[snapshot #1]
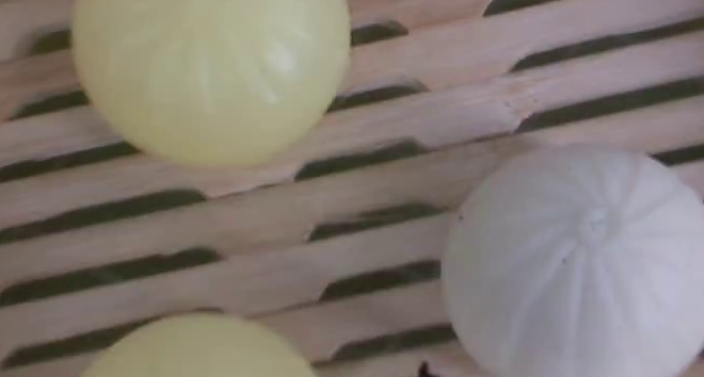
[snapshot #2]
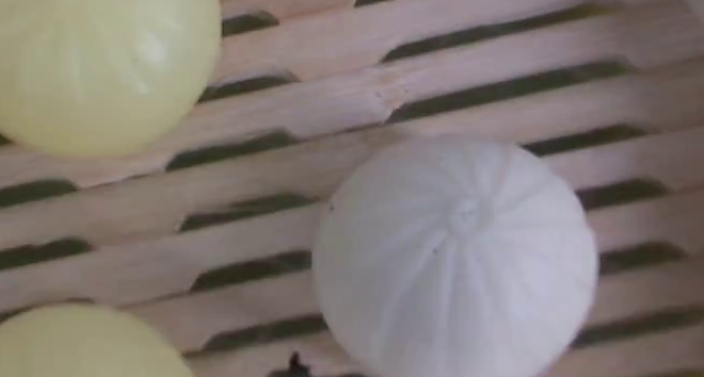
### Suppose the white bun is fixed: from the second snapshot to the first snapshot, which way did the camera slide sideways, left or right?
left

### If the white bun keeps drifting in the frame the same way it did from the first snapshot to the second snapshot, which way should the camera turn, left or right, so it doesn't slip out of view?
left

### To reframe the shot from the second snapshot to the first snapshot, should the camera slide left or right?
left

